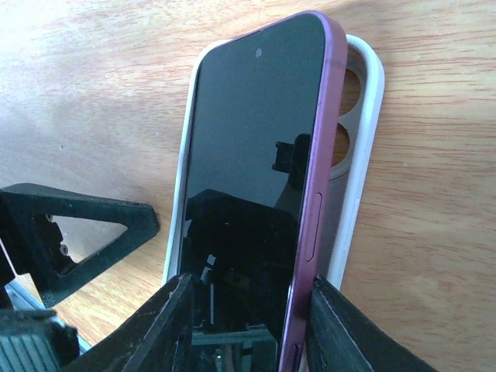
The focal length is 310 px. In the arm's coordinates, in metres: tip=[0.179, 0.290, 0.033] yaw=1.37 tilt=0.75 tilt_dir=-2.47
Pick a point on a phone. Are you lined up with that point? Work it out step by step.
Phone: at (260, 120)
Spot straight below the gripper: (253, 288)
Error right in the image ≈ 0.002 m
Error up in the image ≈ 0.055 m
Image right, in the arm's axes = (cos(yaw), sin(yaw)) = (cos(1.37), sin(1.37)) = (0.199, 0.980)
Image up, in the arm's axes = (-sin(yaw), cos(yaw)) = (-0.980, 0.199)
Move = error right × image right + error up × image up = 0.002 × (0.199, 0.980) + 0.055 × (-0.980, 0.199) = (-0.054, 0.013) m
New position = tip + move = (0.179, 0.290) + (-0.054, 0.013) = (0.125, 0.303) m
Distance to move = √((-0.054)² + 0.013²) = 0.056 m
Lined up (within 0.02 m)? 0.056 ≥ 0.02, so no
